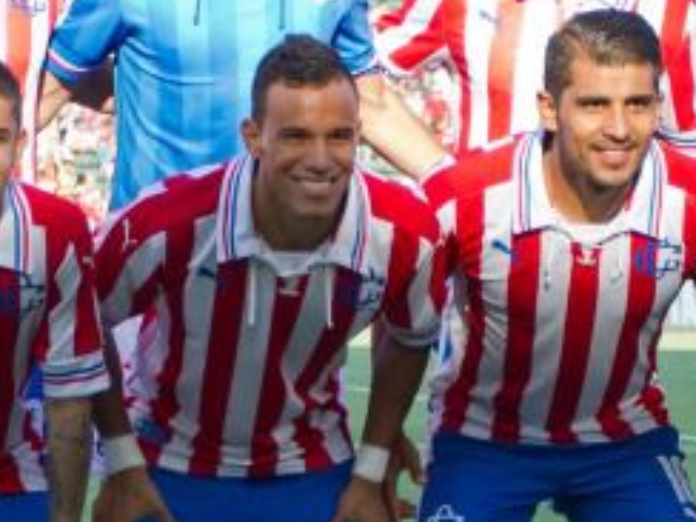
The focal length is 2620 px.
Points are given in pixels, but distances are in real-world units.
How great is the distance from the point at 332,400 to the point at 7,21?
1.31 metres

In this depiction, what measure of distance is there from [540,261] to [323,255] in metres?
0.48

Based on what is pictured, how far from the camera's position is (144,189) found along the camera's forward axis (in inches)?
251

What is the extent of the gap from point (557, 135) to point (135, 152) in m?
1.22

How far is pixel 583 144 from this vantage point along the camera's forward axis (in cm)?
569

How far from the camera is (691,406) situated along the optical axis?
19221mm

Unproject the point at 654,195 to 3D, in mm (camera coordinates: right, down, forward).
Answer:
(682, -145, 5849)

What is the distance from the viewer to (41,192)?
5733 mm

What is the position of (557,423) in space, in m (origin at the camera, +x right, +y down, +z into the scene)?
(0.47, 0.36, 5.84)

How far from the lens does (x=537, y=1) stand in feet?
21.6

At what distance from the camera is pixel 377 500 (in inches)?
226

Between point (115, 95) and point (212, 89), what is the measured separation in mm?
355

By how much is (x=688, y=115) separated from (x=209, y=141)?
1.19 metres

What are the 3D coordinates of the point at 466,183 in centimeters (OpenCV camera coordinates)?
(26, -17, 588)

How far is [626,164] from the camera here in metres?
5.68

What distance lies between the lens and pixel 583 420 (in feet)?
19.2

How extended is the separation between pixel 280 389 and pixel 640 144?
37.6 inches

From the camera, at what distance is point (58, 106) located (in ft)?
21.8
